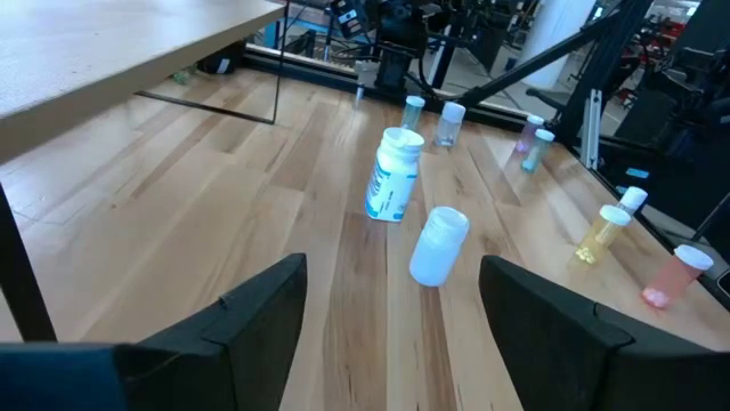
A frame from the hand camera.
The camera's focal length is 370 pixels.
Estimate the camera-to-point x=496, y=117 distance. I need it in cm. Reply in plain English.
In camera coordinates, point x=496, y=117 has a depth of 72.3 centimeters.
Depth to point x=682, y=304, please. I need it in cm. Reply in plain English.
The z-distance from the camera to point x=682, y=304 is 37.0 centimeters.
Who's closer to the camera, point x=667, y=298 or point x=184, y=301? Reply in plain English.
Between point x=667, y=298 and point x=184, y=301, the one closer to the camera is point x=184, y=301.
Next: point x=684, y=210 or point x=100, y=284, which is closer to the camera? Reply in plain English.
Weighing point x=684, y=210 against point x=100, y=284 for camera distance, the nearer is point x=100, y=284.
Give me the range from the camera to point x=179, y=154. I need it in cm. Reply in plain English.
Relative to the camera, point x=179, y=154 sits at a depth of 39.0 centimeters.
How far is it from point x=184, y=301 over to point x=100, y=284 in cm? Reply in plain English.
Taking depth into account, point x=184, y=301 and point x=100, y=284 are 5.5 centimeters apart.
